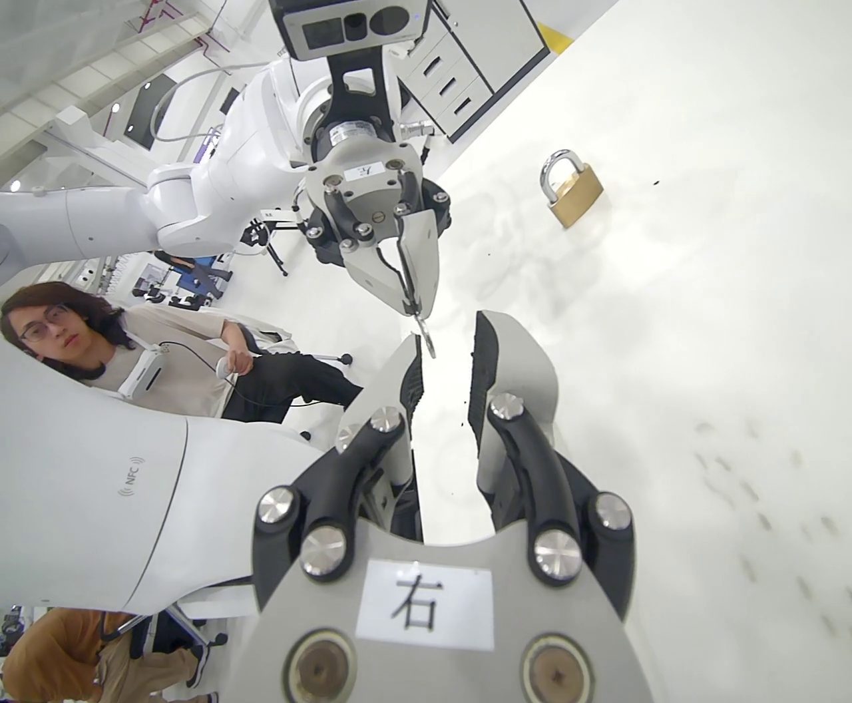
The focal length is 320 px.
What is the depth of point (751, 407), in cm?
15.3
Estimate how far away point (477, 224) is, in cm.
37.9
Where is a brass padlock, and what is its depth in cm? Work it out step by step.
Location: (578, 194)
Edges: (548, 200), (591, 167)
Apparent size = sqrt((591 - 548)^2 + (200 - 167)^2) = 54 px
Actual size ≈ 4.2 cm
Depth = focal length * actual size / apparent size = 320 * 4.2 / 54 = 24.9 cm
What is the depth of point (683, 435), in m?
0.17
